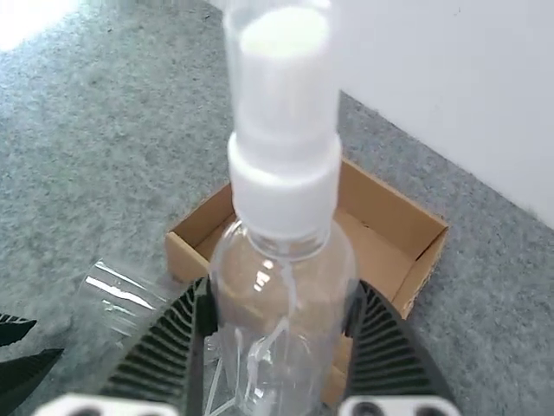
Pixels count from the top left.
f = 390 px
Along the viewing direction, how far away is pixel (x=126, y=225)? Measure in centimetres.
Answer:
31.1 centimetres
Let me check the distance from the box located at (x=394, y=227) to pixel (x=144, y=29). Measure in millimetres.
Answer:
371 millimetres
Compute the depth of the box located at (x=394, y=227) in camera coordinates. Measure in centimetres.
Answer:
34.2 centimetres
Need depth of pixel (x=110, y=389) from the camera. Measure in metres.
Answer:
0.078 metres
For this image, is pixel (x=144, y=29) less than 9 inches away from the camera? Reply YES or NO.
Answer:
NO
